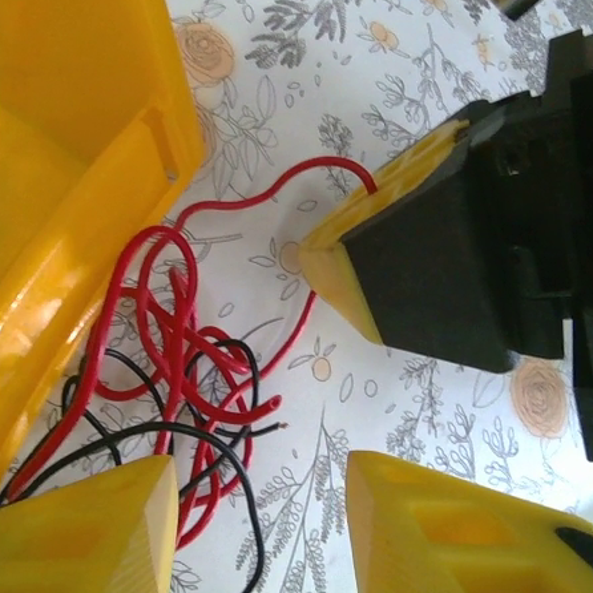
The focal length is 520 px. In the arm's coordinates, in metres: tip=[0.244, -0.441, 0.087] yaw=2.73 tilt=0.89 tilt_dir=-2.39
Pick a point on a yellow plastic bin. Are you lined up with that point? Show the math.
Yellow plastic bin: pixel (67, 56)
Going straight down, the gripper lands at: (156, 478)
Offset right in the picture ≈ -0.042 m
Offset up in the picture ≈ 0.103 m
Picture right, in the arm's axes = (cos(yaw), sin(yaw)) = (cos(2.73), sin(2.73)) = (-0.916, 0.400)
Picture up, in the arm's axes = (-sin(yaw), cos(yaw)) = (-0.400, -0.916)
Move = offset right × picture right + offset up × picture up = -0.042 × (-0.916, 0.400) + 0.103 × (-0.400, -0.916) = (-0.003, -0.111) m
New position = tip + move = (0.244, -0.441) + (-0.003, -0.111) = (0.241, -0.552) m
Length of the move = √((-0.003)² + (-0.111)²) = 0.111 m
Lined up (within 0.02 m)? 0.111 ≥ 0.02, so no
